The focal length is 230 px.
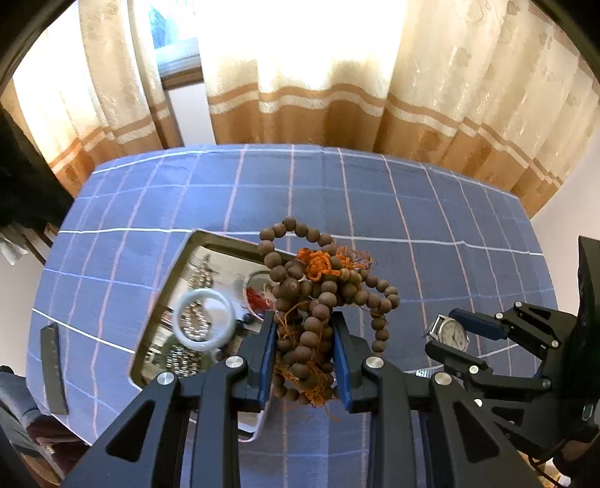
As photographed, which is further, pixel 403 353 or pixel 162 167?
pixel 162 167

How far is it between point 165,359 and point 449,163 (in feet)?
3.69

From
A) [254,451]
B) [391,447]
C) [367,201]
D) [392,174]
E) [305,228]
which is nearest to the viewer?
[391,447]

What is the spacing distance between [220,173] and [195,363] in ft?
0.99

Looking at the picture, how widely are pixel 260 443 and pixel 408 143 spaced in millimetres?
889

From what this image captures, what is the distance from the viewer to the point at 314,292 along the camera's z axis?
109mm

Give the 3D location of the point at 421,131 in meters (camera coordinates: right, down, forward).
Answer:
(0.407, -0.433, 0.628)

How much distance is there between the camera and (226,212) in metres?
0.32

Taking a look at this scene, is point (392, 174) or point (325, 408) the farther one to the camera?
point (392, 174)

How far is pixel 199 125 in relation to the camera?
71.2cm

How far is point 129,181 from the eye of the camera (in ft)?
1.16

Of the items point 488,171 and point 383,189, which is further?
point 488,171

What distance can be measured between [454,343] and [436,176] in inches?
14.62

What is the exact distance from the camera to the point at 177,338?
0.23 metres

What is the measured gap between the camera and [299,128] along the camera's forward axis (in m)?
0.66

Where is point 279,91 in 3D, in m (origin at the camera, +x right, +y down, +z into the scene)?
(-0.064, -0.475, 0.528)

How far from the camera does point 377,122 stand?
619 millimetres

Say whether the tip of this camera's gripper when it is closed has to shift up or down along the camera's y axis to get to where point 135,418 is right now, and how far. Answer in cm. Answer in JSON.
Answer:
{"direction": "down", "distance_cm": 1.6}

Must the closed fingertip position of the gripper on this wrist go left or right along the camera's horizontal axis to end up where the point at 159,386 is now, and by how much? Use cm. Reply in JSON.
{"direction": "left", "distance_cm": 4.9}

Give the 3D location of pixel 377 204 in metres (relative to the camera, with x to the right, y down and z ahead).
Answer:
(0.119, -0.085, 0.347)

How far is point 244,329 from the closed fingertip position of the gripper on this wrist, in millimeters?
141

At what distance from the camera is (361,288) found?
0.12m

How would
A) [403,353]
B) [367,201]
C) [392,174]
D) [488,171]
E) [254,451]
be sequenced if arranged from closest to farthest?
[254,451] → [403,353] → [367,201] → [392,174] → [488,171]

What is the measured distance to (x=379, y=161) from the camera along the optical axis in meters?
0.40

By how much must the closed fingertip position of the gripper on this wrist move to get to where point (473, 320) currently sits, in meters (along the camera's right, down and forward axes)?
(0.144, 0.017, 0.019)

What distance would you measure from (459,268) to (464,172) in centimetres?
87.3

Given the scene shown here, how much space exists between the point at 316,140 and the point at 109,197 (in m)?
0.64
